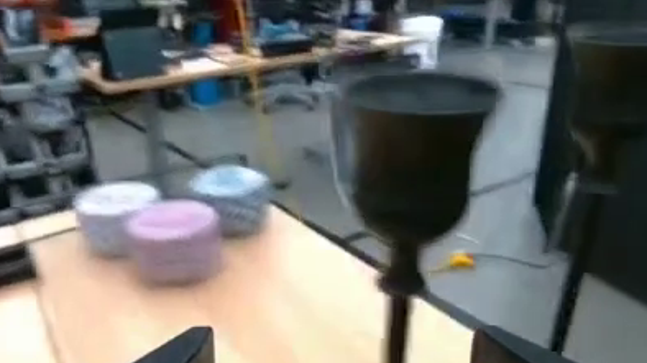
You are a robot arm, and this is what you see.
Find the depth of the black candle stick holder near (x=631, y=55). Use millimetres. -> Depth: 132 mm.
Find the depth of the purple patterned holder near (x=174, y=230). Use millimetres. -> Depth: 343 mm.
how much do i slide the jaws over and up or down so they're lined up on the black candle stick holder near (x=631, y=55)
Use millimetres. -> I'd say 74 mm to the right and 57 mm up.
My fingers vs the purple patterned holder near (x=174, y=230): how far apart, left to right, in millimetres? -> Best guess: 86 mm to the left.
